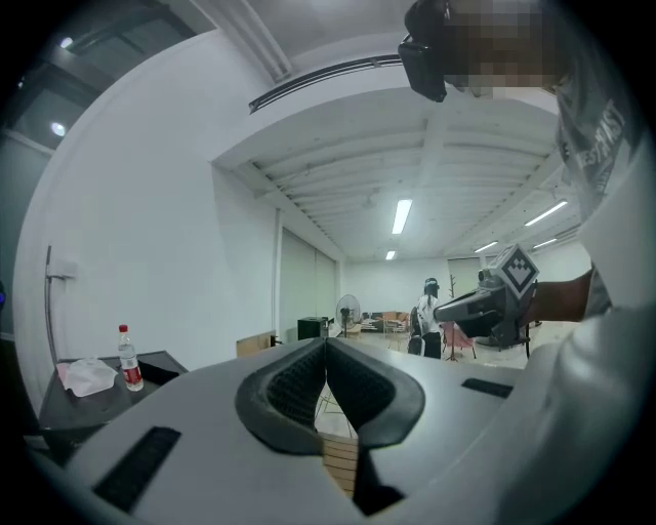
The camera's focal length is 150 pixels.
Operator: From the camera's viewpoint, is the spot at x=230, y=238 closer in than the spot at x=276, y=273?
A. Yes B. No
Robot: A.
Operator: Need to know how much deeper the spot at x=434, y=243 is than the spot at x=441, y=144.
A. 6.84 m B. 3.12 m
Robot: B.
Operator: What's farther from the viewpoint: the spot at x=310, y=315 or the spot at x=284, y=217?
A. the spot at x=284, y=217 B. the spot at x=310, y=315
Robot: B.
